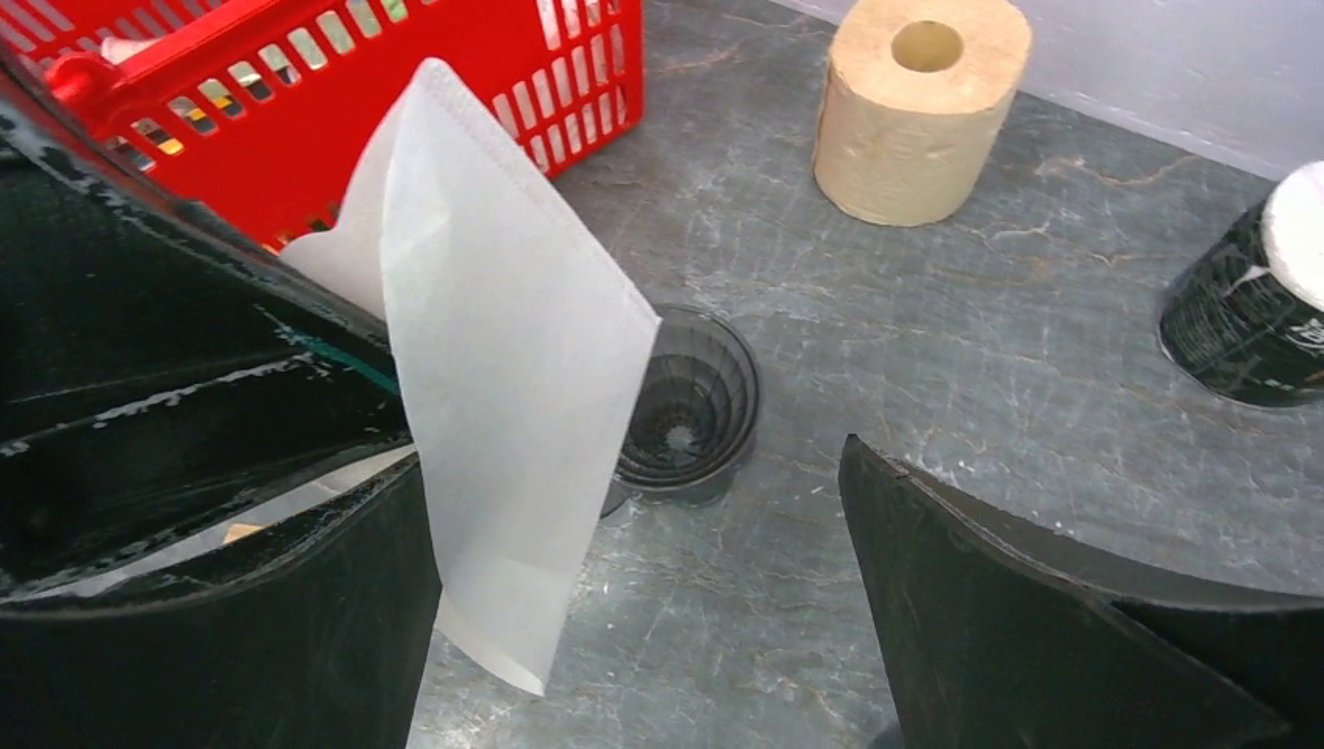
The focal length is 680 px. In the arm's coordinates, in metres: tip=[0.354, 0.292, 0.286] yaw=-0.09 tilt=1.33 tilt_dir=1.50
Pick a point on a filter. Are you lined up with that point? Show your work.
Filter: at (500, 390)
Spot straight below the gripper: (710, 601)
Gap right in the image ≈ -0.031 m
Gap up in the image ≈ 0.011 m
Image right, in the arm's axes = (cos(yaw), sin(yaw)) = (cos(-0.09), sin(-0.09)) = (0.996, -0.090)
Image up, in the arm's axes = (-sin(yaw), cos(yaw)) = (0.090, 0.996)
Move = gap right * image right + gap up * image up = -0.031 * (0.996, -0.090) + 0.011 * (0.090, 0.996) = (-0.030, 0.014) m
New position = tip + move = (0.354, 0.292) + (-0.030, 0.014) = (0.324, 0.306) m
Length of the move = sqrt((-0.030)^2 + 0.014^2) = 0.033 m
Lined up (within 0.02 m)? 0.033 >= 0.02, so no
